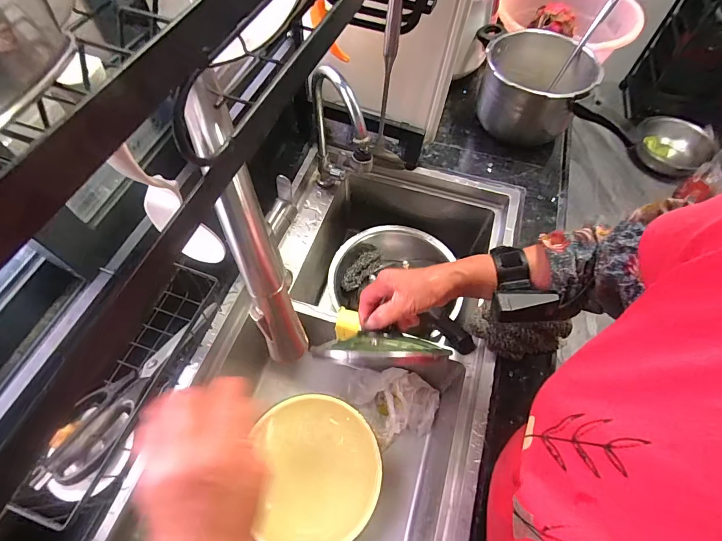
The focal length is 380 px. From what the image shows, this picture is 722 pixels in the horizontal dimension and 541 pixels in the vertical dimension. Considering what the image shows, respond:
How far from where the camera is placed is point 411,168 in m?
0.748

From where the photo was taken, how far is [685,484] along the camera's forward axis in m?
0.189

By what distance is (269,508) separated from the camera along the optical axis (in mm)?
603

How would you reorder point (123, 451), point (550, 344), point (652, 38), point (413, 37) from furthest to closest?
point (652, 38) > point (413, 37) > point (550, 344) > point (123, 451)

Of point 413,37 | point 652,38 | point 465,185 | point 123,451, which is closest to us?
point 123,451

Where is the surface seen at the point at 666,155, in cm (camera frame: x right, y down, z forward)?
(133.8, -50.5, 164.6)

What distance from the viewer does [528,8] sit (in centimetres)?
87.7

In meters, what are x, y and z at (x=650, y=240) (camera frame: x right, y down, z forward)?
(0.242, -0.025, 0.314)

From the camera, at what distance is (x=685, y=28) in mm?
1404

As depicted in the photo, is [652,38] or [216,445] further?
[652,38]

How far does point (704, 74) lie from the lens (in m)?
1.510

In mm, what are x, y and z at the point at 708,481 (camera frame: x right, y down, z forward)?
(166, 101, 179)

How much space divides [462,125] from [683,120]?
149.3 cm

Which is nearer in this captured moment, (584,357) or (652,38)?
(584,357)

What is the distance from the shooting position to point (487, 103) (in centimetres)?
75.4

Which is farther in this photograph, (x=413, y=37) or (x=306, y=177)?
(x=306, y=177)

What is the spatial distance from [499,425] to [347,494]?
0.947 ft

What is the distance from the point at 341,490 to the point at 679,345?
1.855 ft

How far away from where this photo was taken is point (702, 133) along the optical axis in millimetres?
1630

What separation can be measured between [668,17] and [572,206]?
985 millimetres

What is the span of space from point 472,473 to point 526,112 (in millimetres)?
617

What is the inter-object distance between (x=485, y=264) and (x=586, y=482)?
24.1 cm

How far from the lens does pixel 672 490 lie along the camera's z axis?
195 mm
